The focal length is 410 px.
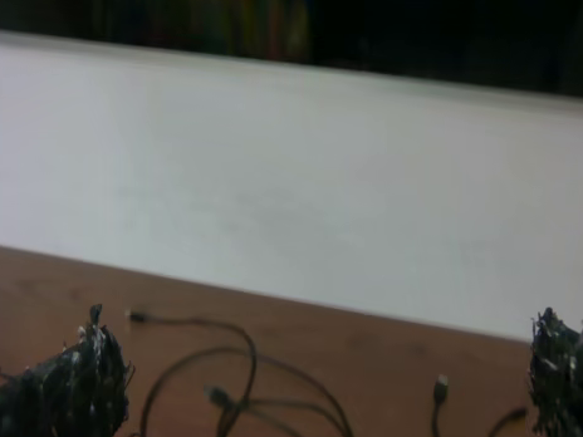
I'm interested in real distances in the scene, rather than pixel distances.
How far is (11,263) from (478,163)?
796mm

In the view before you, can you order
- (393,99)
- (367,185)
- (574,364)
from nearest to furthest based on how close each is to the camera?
1. (574,364)
2. (393,99)
3. (367,185)

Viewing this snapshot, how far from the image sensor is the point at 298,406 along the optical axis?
468 mm

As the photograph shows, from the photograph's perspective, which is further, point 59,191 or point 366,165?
point 59,191

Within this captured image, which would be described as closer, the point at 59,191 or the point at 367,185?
the point at 367,185

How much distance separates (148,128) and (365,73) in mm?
347

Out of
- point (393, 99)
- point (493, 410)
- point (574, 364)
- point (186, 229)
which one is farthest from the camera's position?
point (186, 229)

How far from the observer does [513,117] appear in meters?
0.557

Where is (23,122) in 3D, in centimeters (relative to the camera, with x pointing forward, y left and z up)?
(69.8, 44.0, 15.8)

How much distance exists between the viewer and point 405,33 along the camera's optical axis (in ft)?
1.860

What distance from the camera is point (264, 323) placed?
0.624 meters

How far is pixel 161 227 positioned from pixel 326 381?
37.9 centimetres

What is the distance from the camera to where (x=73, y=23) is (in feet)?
2.131

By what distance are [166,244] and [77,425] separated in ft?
2.143

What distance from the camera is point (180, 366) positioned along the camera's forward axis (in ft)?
1.704

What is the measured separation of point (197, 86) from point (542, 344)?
24.42 inches

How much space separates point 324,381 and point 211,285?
11.48 inches

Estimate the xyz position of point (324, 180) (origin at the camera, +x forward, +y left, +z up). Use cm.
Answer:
(63.2, -5.3, 5.9)

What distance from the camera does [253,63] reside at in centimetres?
60.8

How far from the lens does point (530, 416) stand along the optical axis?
47.7 cm

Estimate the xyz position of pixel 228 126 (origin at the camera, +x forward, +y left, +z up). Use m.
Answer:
(0.636, 0.096, 0.142)

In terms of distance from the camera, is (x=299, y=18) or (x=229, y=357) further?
(x=299, y=18)

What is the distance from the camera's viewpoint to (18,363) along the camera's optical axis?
505 mm
